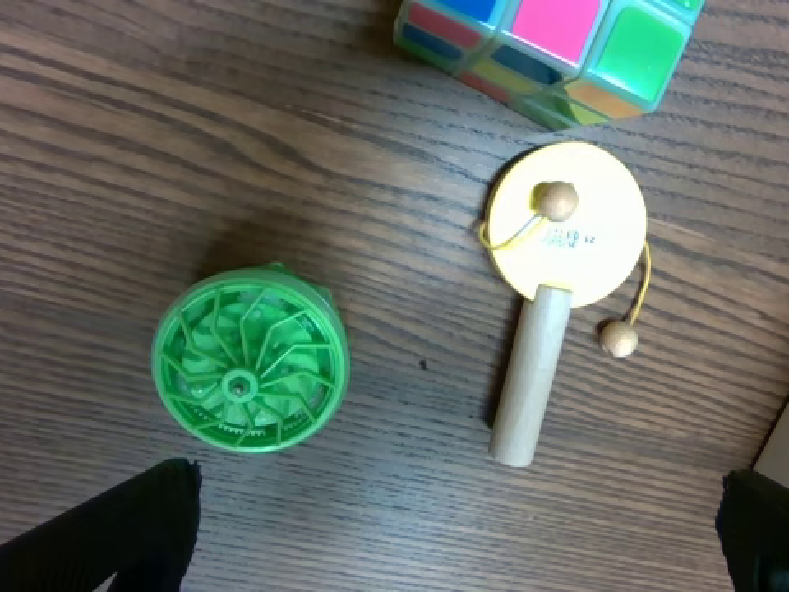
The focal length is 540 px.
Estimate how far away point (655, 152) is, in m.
0.170
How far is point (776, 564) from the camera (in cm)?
7.9
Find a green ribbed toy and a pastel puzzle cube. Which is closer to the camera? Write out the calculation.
Green ribbed toy: at (250, 360), depth ≈ 14.1 cm
Pastel puzzle cube: at (571, 58), depth ≈ 10.4 cm
Depths: 10.4 < 14.1
Answer: pastel puzzle cube
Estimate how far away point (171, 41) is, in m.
0.142
